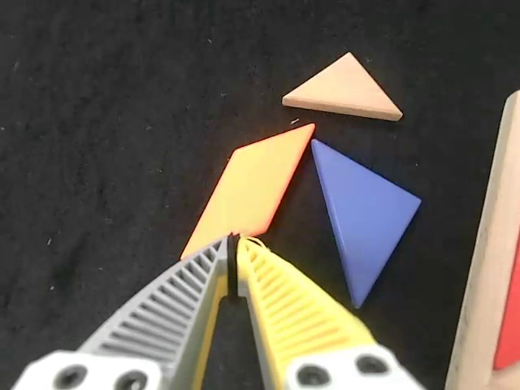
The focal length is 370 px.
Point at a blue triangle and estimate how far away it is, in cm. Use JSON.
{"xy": [370, 211], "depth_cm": 13.9}
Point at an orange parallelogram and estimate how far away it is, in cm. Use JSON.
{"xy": [246, 197], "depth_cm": 14.2}
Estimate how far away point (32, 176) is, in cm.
16.2
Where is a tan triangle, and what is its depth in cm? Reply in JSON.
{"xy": [344, 88], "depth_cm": 15.0}
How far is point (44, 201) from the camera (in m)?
0.16
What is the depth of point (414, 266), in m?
0.14
